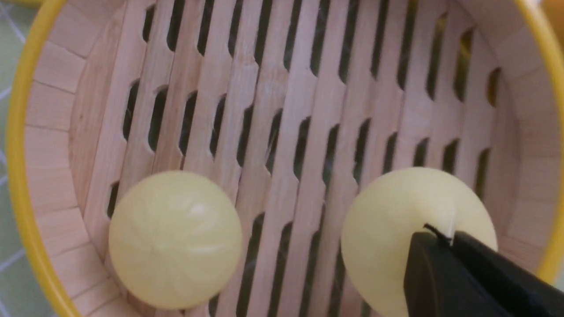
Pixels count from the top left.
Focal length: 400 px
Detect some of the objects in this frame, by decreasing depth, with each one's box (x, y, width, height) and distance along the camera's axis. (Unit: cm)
round bamboo steamer basket: [7, 0, 557, 317]; 18.9 cm
pale yellow bun: [109, 171, 133, 139]; 15.0 cm
pale yellow bun: [341, 168, 156, 149]; 14.4 cm

